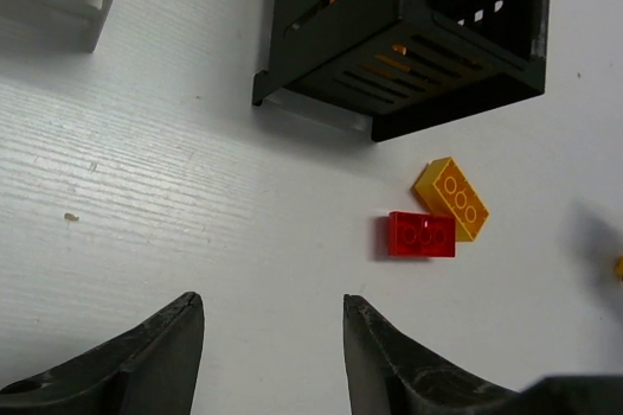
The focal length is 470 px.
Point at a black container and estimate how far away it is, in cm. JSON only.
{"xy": [417, 46], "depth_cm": 21.8}
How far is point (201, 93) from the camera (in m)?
0.280
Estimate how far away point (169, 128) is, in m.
0.269
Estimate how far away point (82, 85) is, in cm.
24.5
